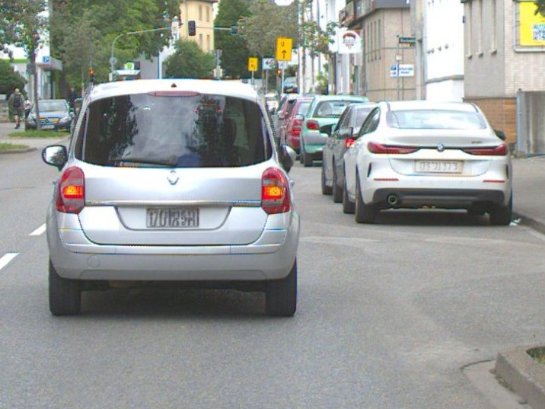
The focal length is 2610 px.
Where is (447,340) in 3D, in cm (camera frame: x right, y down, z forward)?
(109, 84, 1633)

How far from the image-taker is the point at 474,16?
66.0 meters

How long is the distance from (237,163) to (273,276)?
0.74 metres

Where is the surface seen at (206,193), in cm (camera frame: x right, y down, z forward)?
(-41, -7, 1636)

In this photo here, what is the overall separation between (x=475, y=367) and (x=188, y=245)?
7.63 feet

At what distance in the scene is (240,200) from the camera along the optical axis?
1641 centimetres

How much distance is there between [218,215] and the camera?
53.7ft

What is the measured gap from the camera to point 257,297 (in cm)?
1712

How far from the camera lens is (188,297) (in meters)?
17.1

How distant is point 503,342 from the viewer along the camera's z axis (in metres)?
16.3

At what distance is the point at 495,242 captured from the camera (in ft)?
90.1

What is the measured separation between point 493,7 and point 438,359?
1842 inches

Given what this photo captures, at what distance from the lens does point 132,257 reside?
16.4 meters

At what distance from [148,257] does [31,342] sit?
37.0 inches

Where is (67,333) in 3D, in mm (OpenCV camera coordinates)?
(-1299, 812, 16524)

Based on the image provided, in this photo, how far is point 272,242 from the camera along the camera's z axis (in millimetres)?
16406
